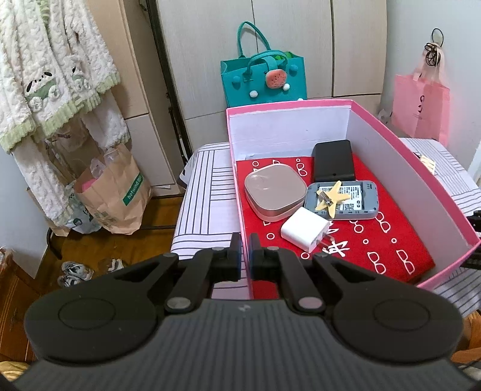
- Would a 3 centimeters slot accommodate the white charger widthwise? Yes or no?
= no
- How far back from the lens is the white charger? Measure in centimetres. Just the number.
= 23.9
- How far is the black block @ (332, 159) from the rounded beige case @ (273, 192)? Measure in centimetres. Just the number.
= 11.5
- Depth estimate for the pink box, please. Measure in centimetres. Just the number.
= 19.7
